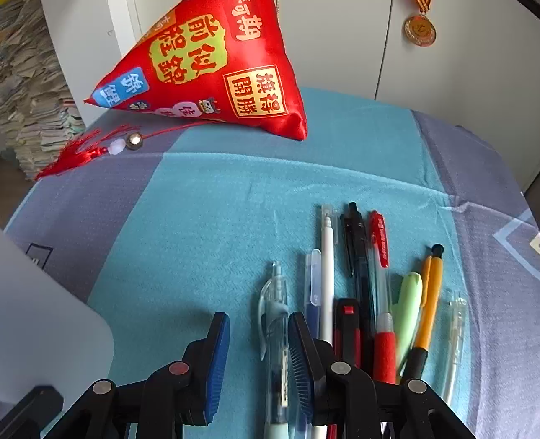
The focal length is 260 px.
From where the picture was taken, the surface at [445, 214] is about 6.9 inches away.
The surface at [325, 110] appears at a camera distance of 10.7 inches.
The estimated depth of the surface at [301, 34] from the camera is 16.1 inches.
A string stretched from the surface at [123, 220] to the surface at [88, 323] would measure 3.2 inches.
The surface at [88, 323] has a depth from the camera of 4.8 inches.
